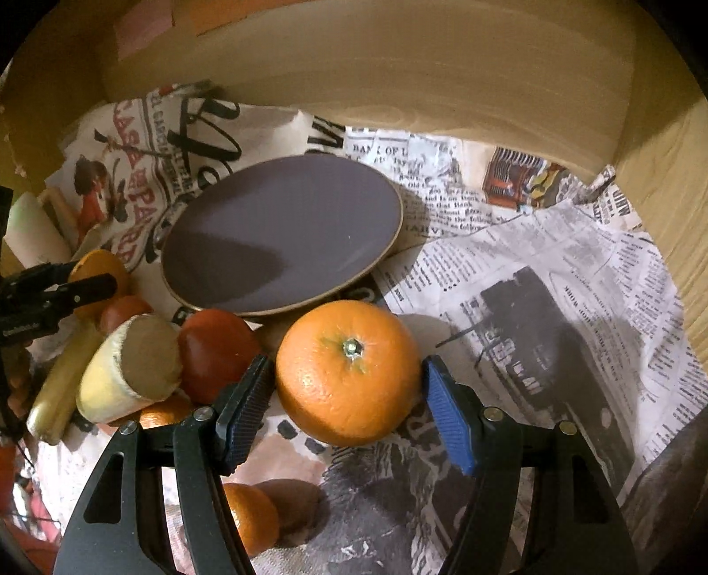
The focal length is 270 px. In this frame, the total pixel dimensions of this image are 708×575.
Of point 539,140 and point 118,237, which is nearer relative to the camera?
point 539,140

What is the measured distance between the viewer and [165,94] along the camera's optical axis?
0.234 metres

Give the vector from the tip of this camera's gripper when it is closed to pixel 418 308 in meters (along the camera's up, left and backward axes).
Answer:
(0.028, -0.041, -0.029)

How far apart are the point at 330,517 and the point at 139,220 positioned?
357 mm

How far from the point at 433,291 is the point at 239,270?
5.23 inches

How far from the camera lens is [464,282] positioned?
0.545 ft

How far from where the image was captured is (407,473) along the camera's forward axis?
0.334ft

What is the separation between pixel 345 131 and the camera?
277 millimetres

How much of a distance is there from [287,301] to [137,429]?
99 millimetres

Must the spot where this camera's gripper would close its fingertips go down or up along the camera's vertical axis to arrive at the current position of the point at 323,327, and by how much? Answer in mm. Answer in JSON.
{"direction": "up", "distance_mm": 24}

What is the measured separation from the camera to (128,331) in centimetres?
7.8

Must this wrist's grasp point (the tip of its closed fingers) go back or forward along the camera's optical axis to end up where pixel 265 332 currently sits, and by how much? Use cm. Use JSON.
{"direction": "forward", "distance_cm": 2.4}

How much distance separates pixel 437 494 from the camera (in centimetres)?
9.2

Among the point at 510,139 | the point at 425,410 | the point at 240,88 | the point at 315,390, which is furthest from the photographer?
the point at 240,88

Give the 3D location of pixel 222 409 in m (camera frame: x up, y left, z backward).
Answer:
(-0.037, 0.039, -0.074)

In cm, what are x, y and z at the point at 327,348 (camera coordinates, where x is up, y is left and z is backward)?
(-2.0, 0.7, -9.6)

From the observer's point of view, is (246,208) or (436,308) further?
(246,208)

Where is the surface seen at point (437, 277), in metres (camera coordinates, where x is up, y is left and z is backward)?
(0.010, -0.059, -0.170)

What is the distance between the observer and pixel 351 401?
8.7cm

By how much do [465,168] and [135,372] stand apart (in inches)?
12.59

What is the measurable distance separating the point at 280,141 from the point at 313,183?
8.0cm

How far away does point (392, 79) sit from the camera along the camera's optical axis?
218mm

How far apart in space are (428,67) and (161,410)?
13.44 inches

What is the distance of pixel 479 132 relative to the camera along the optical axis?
0.234 metres

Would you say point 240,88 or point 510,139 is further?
point 240,88

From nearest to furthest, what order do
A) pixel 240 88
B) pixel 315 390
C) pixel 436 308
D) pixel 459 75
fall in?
pixel 315 390 < pixel 436 308 < pixel 459 75 < pixel 240 88

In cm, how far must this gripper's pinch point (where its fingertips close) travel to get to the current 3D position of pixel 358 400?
4.2
